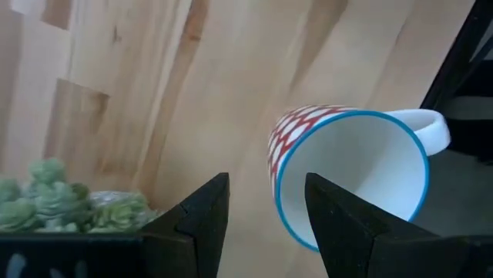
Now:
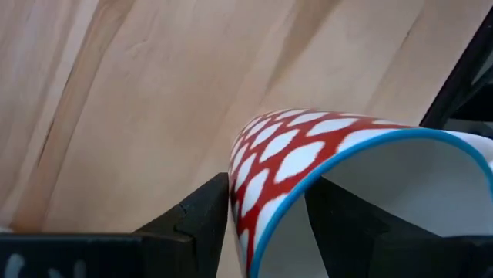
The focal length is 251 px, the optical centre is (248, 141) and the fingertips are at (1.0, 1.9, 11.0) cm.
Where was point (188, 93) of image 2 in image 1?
[237, 99]
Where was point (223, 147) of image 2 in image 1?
[262, 134]
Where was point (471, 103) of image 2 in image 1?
[471, 80]
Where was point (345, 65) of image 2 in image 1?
[348, 68]
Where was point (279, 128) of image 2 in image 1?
[298, 122]
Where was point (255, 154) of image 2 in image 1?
[282, 142]
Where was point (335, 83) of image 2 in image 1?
[342, 82]
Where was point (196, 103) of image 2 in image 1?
[243, 105]
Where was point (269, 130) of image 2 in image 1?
[291, 124]
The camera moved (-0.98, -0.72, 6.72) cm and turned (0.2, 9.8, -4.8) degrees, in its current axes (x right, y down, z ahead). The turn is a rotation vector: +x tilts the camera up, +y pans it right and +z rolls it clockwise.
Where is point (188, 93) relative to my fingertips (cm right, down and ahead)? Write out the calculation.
In image 1: (237, 99)
Lens distortion: small
With the camera's turn undone = (237, 99) rotated by (-0.2, -9.8, 4.8) degrees = (197, 96)
Parallax in x = 197 − 188 = 9 px, too small to triangulate
Estimated depth ≈ 15.0 cm
Right of the camera = (x − centre x) × depth ÷ focal length = (188 − 248) × 15.0 ÷ 251 = -3.6 cm
Down from the camera = (y − centre y) × depth ÷ focal length = (93 − 141) × 15.0 ÷ 251 = -2.9 cm
Offset = (right, down, depth) − fingertips = (-3.6, -2.9, 15.0) − (1.0, 1.9, 11.0) = (-4.6, -4.8, 4.0) cm
Would closing now pinch that exact spot? no
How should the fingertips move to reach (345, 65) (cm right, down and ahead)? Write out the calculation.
In image 1: (348, 68)
Lens distortion: small
With the camera's turn undone = (348, 68) rotated by (-0.2, -9.8, 4.8) degrees = (306, 79)
Parallax in x = 306 − 345 = -39 px
Pixels from centre = 306 − 248 = 58 px
Depth = (focal length × move right − pixels from centre × move ahead) ÷ parallax = (251 × (-0.98) − 58 × 6.72) ÷ (-39) = (-245.98 − 389.76) ÷ (-39) = -635.74 ÷ (-39) = 16.3 cm
Right of the camera = (x − centre x) × depth ÷ focal length = (345 − 248) × 16.3 ÷ 251 = 6.3 cm
Down from the camera = (y − centre y) × depth ÷ focal length = (65 − 141) × 16.3 ÷ 251 = -4.9 cm
Offset = (right, down, depth) − fingertips = (6.3, -4.9, 16.3) − (1.0, 1.9, 11.0) = (5.3, -6.8, 5.3) cm
Would closing now pinch that exact spot? no
